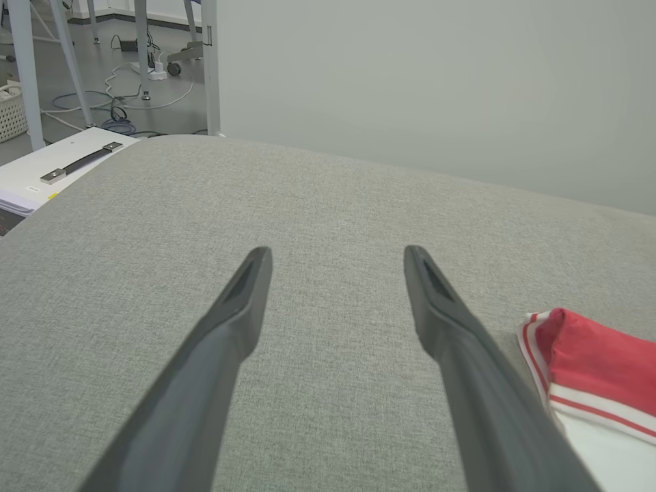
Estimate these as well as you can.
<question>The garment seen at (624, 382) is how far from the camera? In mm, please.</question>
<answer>232 mm</answer>
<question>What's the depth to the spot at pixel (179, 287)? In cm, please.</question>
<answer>26.2 cm</answer>
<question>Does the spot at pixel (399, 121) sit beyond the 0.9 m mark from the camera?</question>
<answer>no</answer>
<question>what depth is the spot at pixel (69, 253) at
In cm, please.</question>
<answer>27.7 cm</answer>
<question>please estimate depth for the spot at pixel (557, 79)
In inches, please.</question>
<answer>23.3 in</answer>
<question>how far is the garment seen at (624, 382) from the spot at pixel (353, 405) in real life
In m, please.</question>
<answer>0.193 m</answer>
